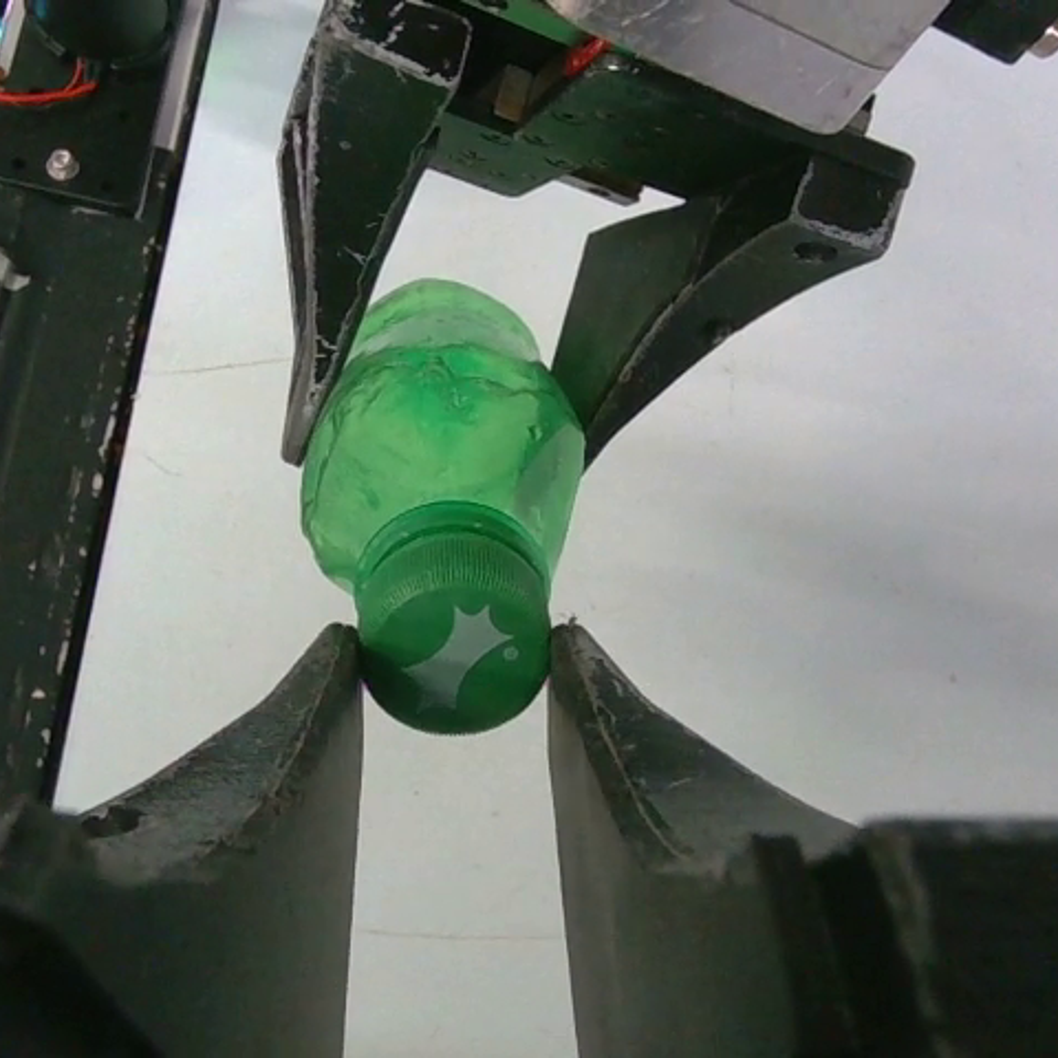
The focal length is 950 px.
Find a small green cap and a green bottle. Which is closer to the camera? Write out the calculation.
Small green cap: at (455, 594), depth: about 13.7 cm
Green bottle: at (441, 472), depth: about 16.9 cm
Depths: 13.7 < 16.9
Closer: small green cap
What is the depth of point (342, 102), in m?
0.151
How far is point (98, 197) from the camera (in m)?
0.451
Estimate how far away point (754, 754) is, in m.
0.483
